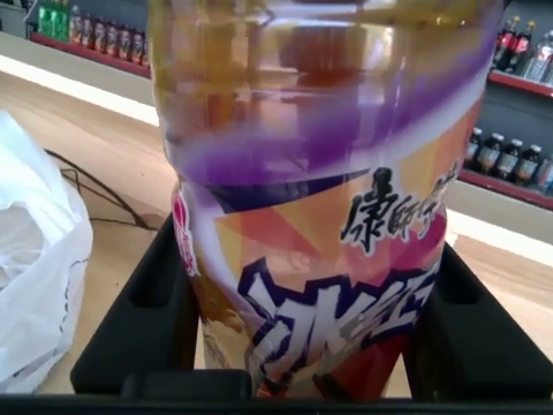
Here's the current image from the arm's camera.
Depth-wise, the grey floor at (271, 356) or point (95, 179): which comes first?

Not in the image

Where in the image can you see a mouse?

Not in this picture

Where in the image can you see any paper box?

No paper box in this image

Measure the straight-line distance from the bottle at (324, 231) to point (153, 301). [cm] Roughly is fine. Leave out the unit.

4

